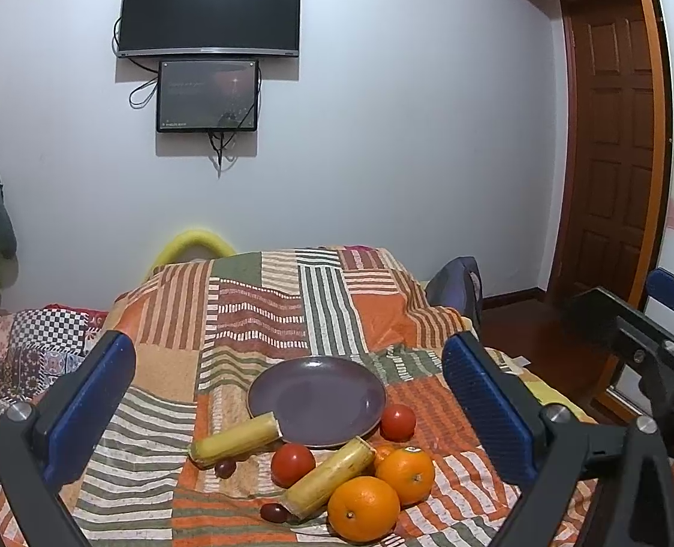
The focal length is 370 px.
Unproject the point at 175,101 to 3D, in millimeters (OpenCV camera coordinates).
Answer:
(-590, -633, 1163)

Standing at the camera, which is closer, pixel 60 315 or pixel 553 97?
pixel 60 315

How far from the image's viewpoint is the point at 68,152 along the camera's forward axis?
1.134 meters

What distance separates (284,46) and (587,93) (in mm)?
1790

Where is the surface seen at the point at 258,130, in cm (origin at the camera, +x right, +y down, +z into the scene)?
(-30.9, -57.3, 138.0)

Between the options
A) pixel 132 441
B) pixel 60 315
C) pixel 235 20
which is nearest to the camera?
pixel 132 441

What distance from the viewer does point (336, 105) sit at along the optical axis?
4.743 feet

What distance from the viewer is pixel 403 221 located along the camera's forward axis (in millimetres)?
1739

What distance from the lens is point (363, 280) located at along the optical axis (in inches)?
33.58

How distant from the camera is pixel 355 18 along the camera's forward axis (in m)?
1.334

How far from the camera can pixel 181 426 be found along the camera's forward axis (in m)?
0.435

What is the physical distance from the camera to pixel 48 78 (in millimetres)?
990

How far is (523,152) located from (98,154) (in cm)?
218.4

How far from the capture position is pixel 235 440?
15.20 inches

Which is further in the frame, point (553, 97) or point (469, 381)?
point (553, 97)

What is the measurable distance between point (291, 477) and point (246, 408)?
0.474 feet

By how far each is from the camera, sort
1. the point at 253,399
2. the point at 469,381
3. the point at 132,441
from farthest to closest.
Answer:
the point at 253,399 > the point at 132,441 > the point at 469,381

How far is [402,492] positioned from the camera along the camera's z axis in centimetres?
31.7

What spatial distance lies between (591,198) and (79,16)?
277.5cm

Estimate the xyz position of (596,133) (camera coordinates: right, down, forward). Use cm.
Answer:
(156.3, -73.7, 165.2)

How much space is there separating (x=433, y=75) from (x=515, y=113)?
0.603 meters

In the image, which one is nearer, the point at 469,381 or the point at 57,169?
the point at 469,381

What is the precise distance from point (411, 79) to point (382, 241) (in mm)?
779
